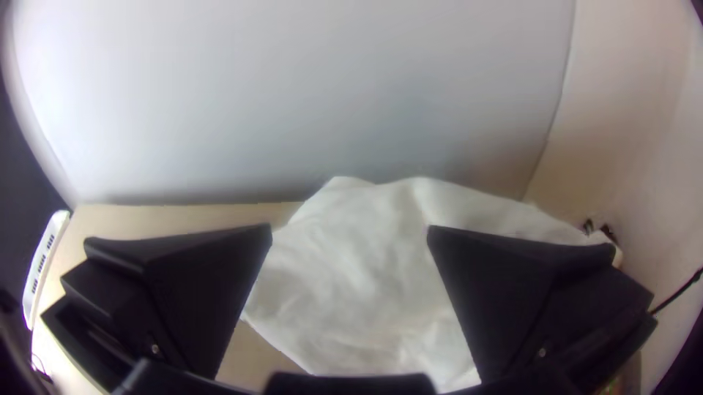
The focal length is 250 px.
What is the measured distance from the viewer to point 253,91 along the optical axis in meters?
0.40

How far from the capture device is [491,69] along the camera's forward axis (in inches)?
14.33

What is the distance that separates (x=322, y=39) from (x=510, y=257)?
0.37 metres

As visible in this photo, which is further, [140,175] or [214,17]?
[140,175]

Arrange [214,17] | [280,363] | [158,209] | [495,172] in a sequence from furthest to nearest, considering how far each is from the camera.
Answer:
[495,172] > [158,209] > [214,17] > [280,363]

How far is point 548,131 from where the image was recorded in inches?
17.46

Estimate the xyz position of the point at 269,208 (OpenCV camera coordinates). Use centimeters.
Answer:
(-14.3, 7.0, 41.7)

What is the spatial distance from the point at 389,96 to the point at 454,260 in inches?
14.20

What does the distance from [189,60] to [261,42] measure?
0.15 meters

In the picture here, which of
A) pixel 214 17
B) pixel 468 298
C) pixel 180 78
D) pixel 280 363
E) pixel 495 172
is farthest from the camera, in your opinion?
pixel 495 172

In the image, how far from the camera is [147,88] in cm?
37.2

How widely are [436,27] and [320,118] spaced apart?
24.9 centimetres

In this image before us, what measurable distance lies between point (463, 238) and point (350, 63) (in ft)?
1.15

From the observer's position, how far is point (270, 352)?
9.32 inches

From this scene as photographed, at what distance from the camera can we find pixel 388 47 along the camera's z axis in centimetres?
35.2

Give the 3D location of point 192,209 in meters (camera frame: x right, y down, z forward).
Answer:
(-0.321, 0.084, 0.428)

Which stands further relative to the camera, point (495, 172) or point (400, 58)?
point (495, 172)

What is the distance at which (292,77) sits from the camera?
384mm

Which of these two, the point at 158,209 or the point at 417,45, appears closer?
the point at 417,45

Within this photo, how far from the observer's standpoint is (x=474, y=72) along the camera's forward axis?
0.37m

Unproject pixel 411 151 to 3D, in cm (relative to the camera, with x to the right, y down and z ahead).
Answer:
(11.7, -3.1, 48.5)

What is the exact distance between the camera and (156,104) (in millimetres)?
400

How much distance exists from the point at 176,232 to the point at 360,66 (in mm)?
452
